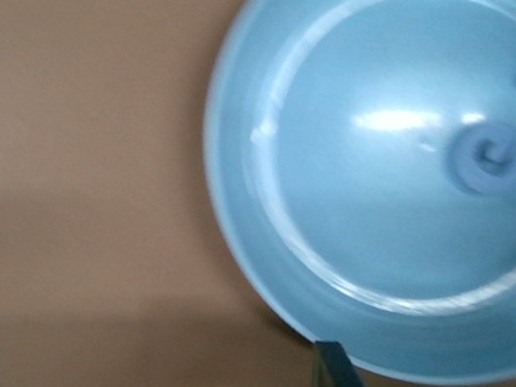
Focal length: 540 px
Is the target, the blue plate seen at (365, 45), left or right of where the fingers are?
Looks like right.

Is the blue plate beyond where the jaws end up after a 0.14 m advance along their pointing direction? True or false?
false

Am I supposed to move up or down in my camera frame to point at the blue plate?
Shift up.

